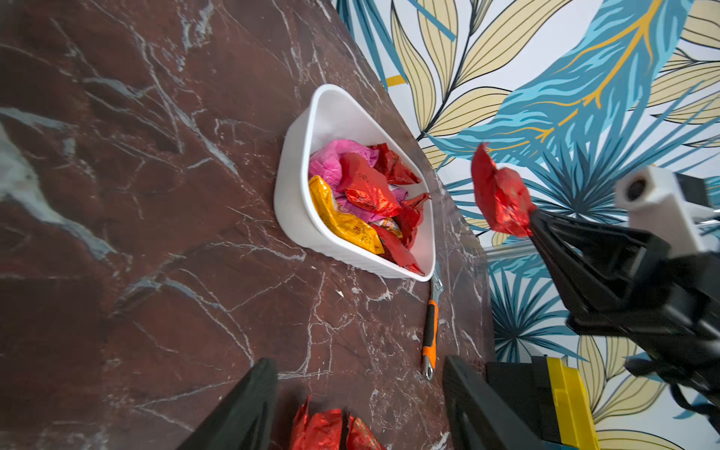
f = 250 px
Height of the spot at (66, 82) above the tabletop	0.0 centimeters
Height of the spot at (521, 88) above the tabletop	21.6 centimeters
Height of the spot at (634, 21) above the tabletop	37.6 centimeters
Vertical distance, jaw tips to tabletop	14.2 centimeters
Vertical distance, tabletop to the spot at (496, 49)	19.5 centimeters
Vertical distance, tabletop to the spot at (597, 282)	22.5 centimeters
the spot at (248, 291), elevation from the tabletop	0.0 centimeters
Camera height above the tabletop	21.1 centimeters
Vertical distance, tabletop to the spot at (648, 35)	39.2 centimeters
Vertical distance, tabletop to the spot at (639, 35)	38.3 centimeters
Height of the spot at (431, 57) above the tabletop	9.4 centimeters
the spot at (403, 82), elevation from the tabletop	2.7 centimeters
